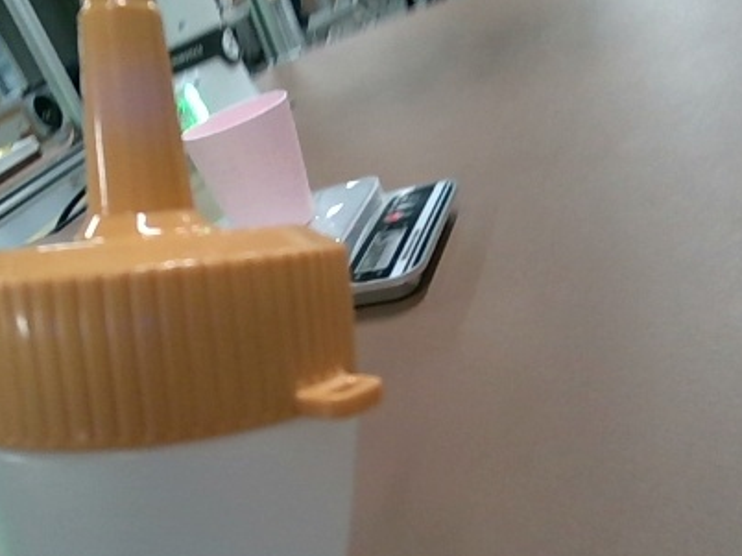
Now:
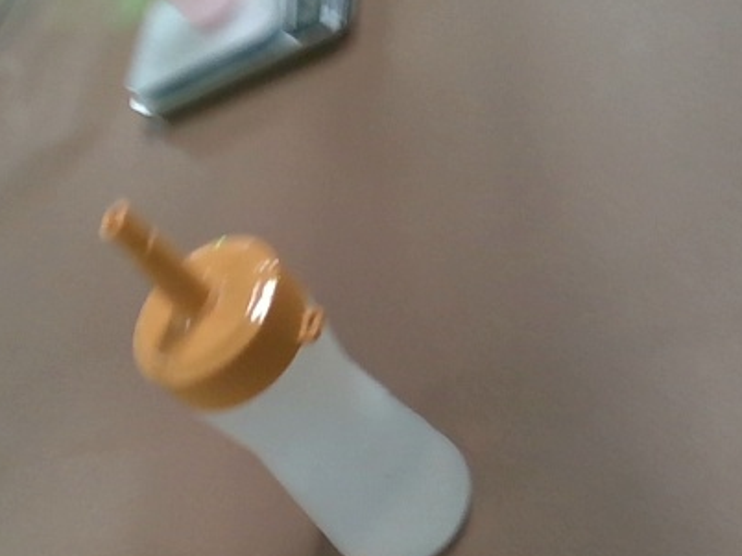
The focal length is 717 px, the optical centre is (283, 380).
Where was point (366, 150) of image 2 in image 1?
[395, 445]
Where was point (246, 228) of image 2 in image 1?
hidden
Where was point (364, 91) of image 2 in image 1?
[417, 366]
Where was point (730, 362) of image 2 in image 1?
out of view
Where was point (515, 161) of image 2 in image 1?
[614, 534]
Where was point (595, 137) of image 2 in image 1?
out of view
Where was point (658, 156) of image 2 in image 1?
out of view
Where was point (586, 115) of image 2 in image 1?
out of view
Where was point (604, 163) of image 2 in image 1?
out of view
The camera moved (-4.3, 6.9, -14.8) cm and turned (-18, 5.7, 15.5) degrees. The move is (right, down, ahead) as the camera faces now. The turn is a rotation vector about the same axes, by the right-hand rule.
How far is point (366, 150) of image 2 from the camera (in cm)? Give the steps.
In image 1: (395, 445)
Lens distortion: small
Without the rotation = (395, 445) rotated by (18, -5.7, -15.5) degrees = (308, 196)
Parallax in x = 308 - 366 = -58 px
Pixels from centre = 308 - 283 = 25 px
Depth = (focal length · move right - pixels from centre · move ahead) / parallax = (717 · (-4.3) - 25 · (-14.8)) / (-58) = (-3083.1 - (-370)) / (-58) = -2713.1 / (-58) = 46.8 cm
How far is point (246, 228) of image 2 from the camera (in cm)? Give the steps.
In image 1: hidden, so can't triangulate
Estimated depth ≈ 48.7 cm
